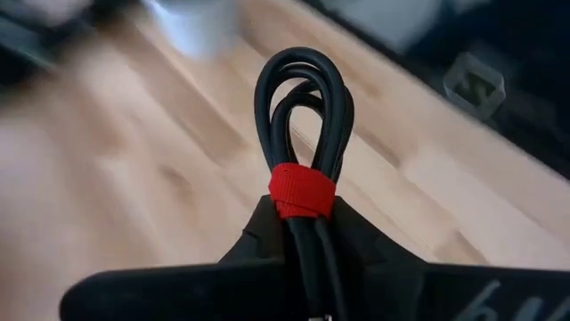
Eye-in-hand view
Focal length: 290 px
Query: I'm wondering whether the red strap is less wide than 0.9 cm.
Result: No
